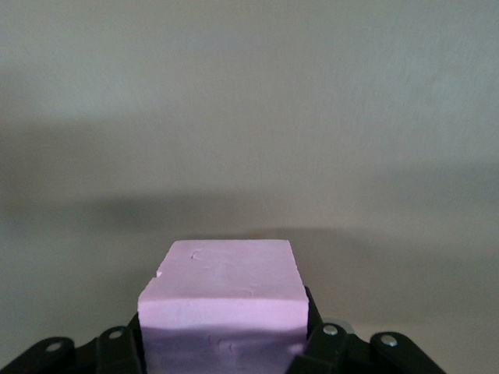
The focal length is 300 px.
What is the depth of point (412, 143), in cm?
19.2
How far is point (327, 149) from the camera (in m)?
0.200
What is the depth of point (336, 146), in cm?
19.9
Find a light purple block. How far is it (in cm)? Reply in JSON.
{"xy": [224, 304], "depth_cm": 11.1}
